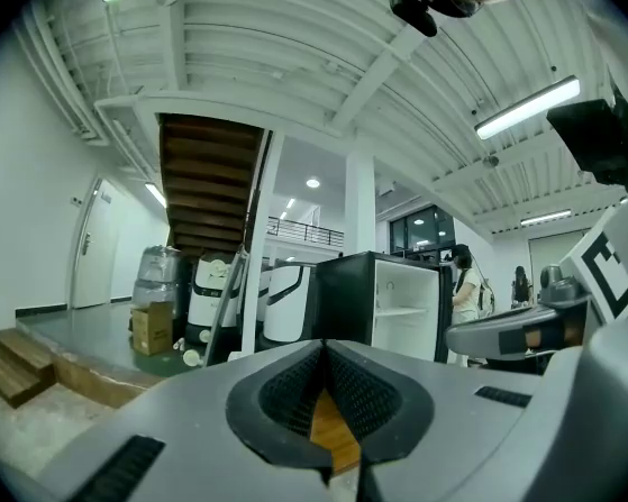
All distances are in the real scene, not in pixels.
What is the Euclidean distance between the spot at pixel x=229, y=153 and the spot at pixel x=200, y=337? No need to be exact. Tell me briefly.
It comes to 2.6 metres.
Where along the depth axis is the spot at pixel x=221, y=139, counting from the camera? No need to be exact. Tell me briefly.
Around 2.1 metres.
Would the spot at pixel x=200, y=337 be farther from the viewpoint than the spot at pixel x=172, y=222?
no
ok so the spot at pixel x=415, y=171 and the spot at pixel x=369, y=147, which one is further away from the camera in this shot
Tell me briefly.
The more distant is the spot at pixel x=415, y=171.
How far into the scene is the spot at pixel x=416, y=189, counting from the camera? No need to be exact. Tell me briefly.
I'd say 2.9 metres.
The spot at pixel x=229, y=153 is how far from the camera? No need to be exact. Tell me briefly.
I'd say 2.2 metres.
